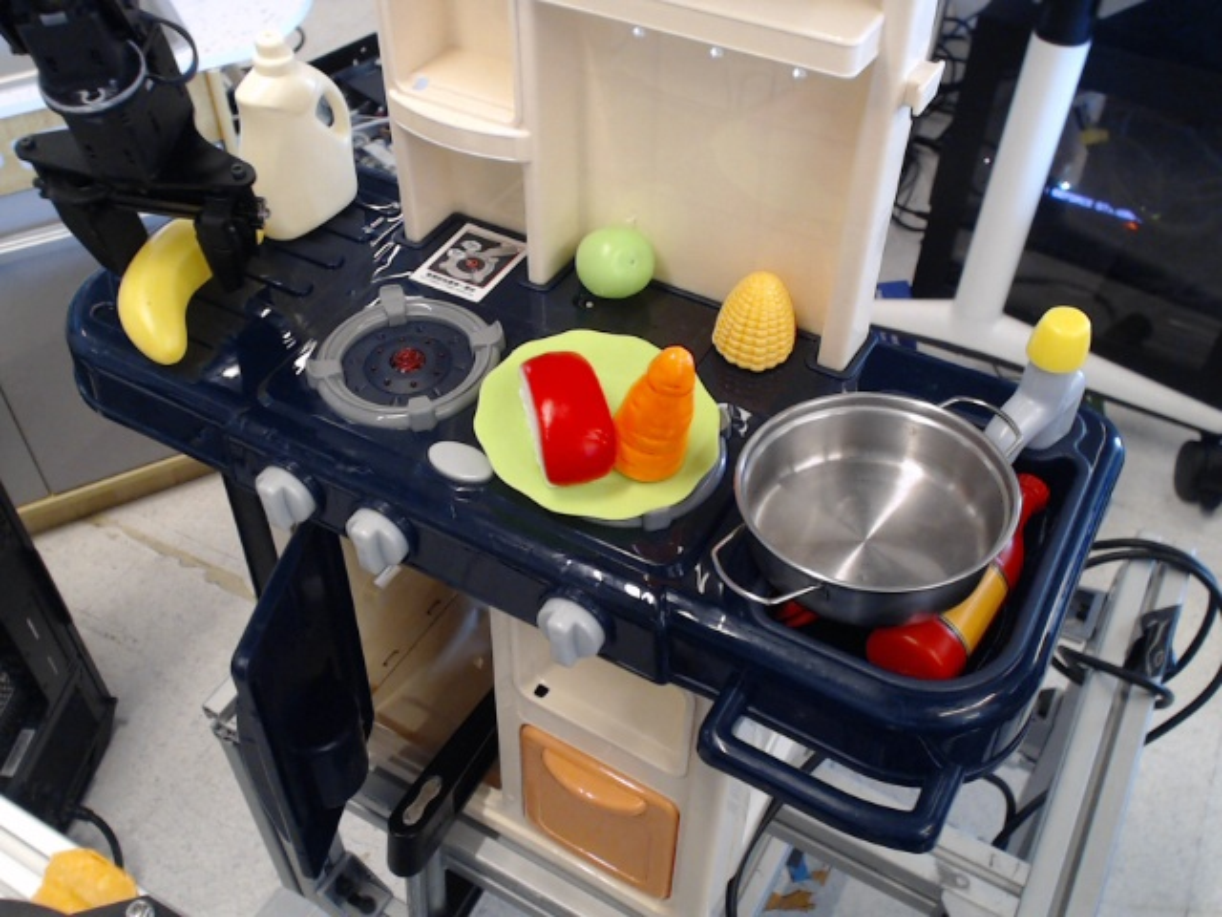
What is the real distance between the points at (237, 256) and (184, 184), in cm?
4.0
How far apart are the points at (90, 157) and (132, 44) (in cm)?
4.8
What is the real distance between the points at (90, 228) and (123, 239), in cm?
2.8
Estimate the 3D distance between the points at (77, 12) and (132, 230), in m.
0.144
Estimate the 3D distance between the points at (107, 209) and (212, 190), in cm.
7.5
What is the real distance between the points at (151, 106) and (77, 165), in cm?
4.6
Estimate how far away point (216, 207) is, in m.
0.484
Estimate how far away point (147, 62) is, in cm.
45.1
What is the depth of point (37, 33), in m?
0.409
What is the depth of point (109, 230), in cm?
51.8
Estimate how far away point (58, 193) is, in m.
0.488
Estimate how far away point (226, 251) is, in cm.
49.6
